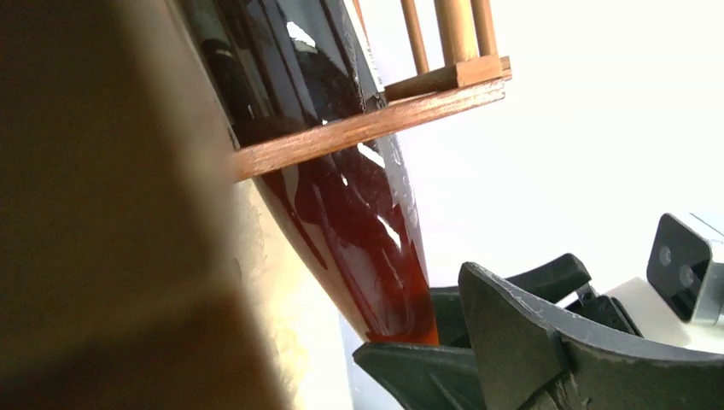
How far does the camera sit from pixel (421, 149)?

0.451 metres

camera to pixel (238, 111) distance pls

0.125 metres

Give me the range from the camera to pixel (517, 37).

0.400 metres

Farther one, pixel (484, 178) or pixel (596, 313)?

Pixel (484, 178)

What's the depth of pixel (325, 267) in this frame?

0.162 metres

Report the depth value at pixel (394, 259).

0.166 metres

